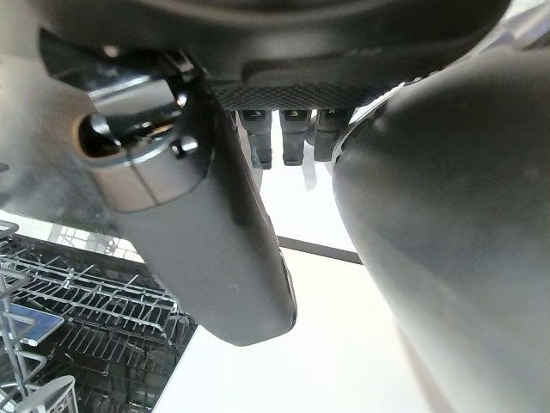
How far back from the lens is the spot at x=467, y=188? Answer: Somewhere near 0.079 metres.
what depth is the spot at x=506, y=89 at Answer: Somewhere near 0.076 metres.
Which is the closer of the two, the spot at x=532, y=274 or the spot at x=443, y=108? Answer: the spot at x=532, y=274
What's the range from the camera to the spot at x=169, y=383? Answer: About 0.374 metres.
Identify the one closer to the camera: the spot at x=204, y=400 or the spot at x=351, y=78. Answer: It's the spot at x=351, y=78.
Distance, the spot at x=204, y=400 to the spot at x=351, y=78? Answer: About 0.426 metres.
